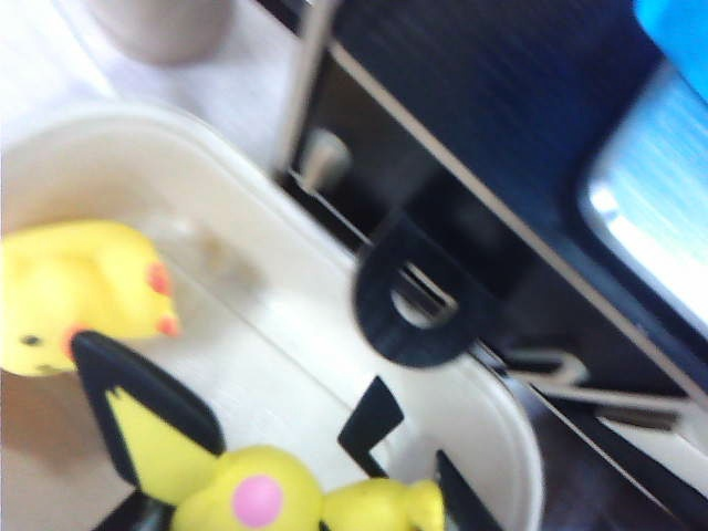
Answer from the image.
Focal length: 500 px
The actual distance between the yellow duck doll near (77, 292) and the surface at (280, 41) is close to 13 centimeters.
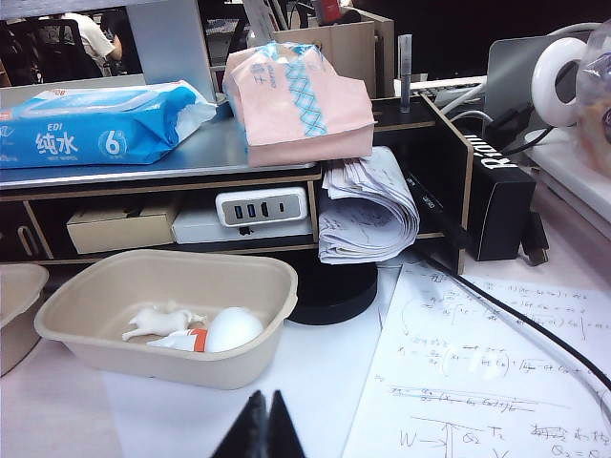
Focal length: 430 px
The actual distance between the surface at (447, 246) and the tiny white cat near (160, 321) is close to 27 centimeters.
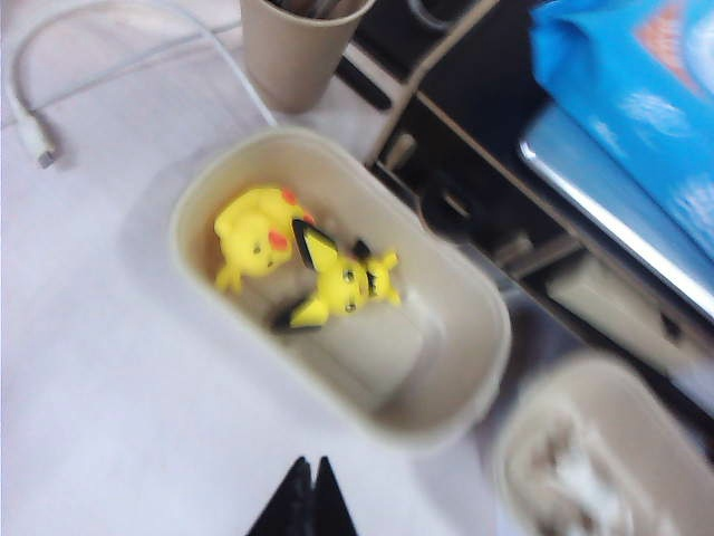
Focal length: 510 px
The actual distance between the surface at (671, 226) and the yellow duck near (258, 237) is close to 20 centimeters.
